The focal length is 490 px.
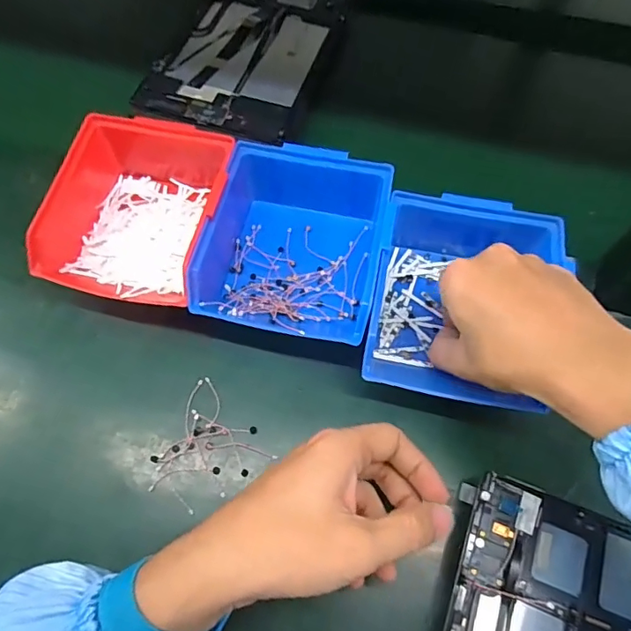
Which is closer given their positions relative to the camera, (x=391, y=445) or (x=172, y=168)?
(x=391, y=445)

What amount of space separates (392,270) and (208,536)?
241mm

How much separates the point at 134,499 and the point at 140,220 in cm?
20.7

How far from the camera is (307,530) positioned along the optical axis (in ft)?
0.748

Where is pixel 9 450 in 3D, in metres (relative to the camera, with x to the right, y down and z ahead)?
(-0.210, 0.092, 0.336)

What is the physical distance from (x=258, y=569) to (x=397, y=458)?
0.338ft

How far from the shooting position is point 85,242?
38.9 cm

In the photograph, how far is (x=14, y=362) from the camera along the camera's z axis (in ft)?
1.196

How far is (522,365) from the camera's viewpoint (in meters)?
0.261

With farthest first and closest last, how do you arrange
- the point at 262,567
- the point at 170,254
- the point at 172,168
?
the point at 172,168, the point at 170,254, the point at 262,567

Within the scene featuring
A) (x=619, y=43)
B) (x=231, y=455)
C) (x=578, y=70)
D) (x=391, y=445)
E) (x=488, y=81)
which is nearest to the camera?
(x=391, y=445)

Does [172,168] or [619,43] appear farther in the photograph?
[619,43]

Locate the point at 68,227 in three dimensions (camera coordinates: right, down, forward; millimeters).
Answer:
(-184, -66, 365)

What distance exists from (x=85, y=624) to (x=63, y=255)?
0.818 ft

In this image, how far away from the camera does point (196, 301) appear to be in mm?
337

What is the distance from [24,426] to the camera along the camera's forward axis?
34.3 centimetres

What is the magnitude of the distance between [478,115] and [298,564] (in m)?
1.075

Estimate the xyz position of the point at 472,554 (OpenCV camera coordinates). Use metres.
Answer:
(0.092, 0.139, 0.292)

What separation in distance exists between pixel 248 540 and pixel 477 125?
3.518 feet

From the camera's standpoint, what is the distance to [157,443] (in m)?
0.338

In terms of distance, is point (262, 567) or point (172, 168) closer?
point (262, 567)

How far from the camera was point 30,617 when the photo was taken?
225 millimetres

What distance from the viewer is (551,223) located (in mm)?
345
